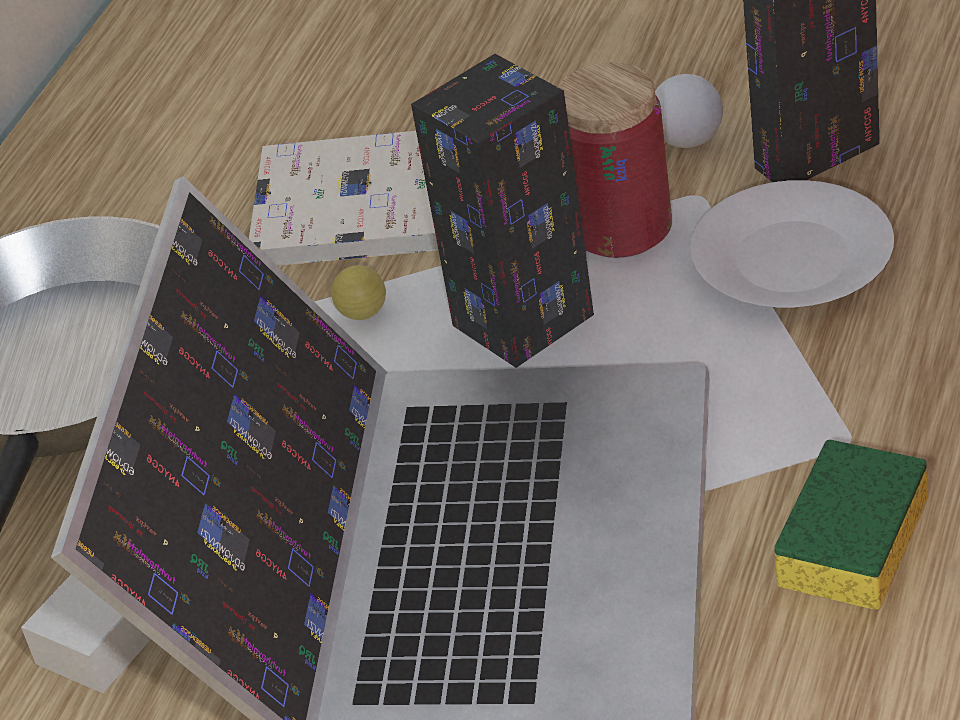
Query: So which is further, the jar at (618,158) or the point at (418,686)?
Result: the jar at (618,158)
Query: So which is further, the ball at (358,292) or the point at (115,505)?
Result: the ball at (358,292)
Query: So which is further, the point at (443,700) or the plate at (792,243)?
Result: the plate at (792,243)
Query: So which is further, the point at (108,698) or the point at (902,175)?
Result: the point at (902,175)
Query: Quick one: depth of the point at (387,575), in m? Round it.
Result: about 1.5 metres
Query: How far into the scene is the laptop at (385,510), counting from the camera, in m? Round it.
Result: about 1.5 metres
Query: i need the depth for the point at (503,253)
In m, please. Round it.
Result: about 1.5 metres
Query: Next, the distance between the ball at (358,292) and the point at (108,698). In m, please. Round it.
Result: about 0.4 metres
